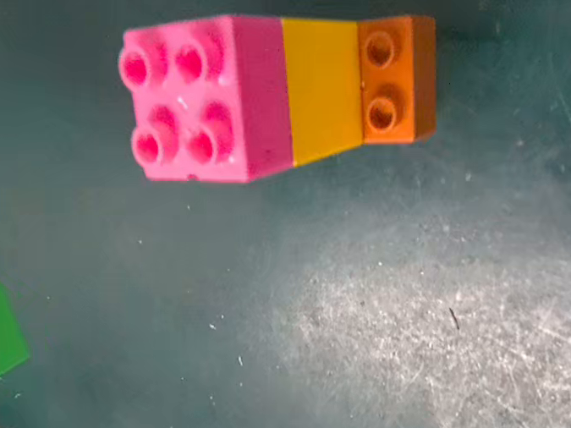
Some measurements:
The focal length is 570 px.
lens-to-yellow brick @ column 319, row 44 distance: 147 millimetres.
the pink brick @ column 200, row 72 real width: 36 millimetres.
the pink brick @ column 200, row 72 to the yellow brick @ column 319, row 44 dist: 37 millimetres.
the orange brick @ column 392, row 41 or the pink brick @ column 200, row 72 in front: The pink brick.
